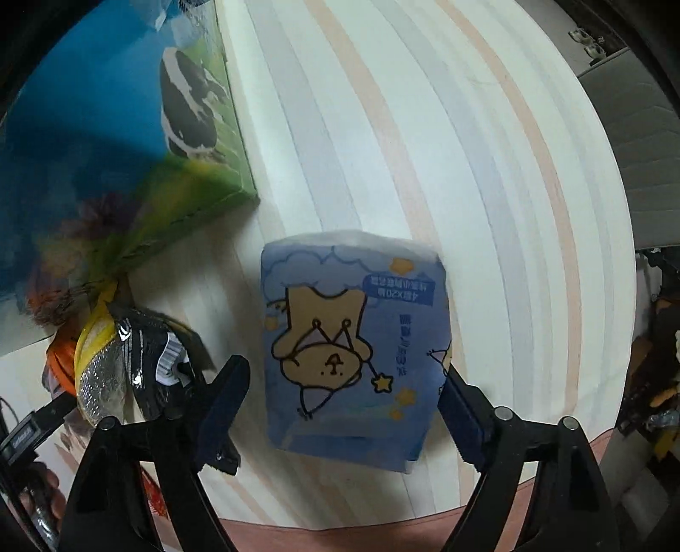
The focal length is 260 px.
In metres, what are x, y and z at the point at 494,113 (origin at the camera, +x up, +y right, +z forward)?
(0.080, 0.071, 0.085)

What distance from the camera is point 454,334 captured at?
0.10 m

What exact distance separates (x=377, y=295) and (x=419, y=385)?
0.03 meters

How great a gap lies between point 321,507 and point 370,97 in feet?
0.78

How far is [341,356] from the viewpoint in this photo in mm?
84

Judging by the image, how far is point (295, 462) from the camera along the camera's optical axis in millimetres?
125

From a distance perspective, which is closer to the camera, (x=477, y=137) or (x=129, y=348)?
(x=477, y=137)

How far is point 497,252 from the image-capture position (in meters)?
0.10

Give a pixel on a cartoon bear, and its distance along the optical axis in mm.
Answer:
(352, 347), 84 mm

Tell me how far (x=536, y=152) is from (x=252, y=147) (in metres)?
0.13

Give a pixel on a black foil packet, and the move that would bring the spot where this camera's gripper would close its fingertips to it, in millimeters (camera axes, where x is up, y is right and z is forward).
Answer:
(148, 361), offset (-5, -106, -15)

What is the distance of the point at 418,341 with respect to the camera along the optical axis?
3.20 inches

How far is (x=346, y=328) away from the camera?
0.08m

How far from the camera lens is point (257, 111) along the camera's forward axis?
3.83 inches

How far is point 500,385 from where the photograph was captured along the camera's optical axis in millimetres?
104

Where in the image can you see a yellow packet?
[91, 339]

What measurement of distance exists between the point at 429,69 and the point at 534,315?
0.409 ft

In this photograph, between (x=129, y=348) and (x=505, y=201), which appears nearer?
(x=505, y=201)

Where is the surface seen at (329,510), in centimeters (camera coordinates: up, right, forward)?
(-15.4, -0.6, 13.2)

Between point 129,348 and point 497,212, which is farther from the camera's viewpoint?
point 129,348
